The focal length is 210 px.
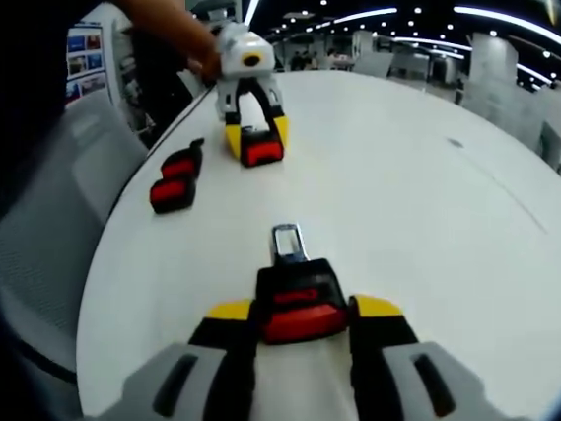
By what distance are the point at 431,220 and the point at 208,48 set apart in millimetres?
385

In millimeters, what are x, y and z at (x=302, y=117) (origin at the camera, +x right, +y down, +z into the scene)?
(43, -193, 402)

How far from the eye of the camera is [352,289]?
0.128 m

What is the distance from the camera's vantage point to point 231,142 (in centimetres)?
26.3

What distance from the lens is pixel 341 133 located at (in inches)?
12.78

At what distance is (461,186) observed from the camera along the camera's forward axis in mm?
194

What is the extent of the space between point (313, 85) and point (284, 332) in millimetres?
916

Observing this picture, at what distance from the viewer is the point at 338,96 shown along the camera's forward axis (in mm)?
568

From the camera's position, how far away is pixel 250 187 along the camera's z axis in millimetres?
226

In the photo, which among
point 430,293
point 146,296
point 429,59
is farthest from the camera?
point 429,59

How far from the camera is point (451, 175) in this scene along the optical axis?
212 mm

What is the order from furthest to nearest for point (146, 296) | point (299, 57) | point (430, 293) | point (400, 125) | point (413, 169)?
point (299, 57), point (400, 125), point (413, 169), point (146, 296), point (430, 293)

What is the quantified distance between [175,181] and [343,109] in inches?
16.28

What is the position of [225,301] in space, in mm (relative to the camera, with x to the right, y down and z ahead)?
(-39, 62, 130)

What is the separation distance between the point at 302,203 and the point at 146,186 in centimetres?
23.2

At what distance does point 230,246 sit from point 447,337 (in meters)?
0.179

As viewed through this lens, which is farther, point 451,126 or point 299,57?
point 299,57

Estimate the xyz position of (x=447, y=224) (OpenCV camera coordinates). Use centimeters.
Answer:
(16.1, 1.4, 15.5)

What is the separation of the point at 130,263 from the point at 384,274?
222mm

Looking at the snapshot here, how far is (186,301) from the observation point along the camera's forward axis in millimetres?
131

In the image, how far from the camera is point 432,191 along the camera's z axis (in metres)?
0.192

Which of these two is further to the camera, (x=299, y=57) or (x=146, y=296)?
(x=299, y=57)
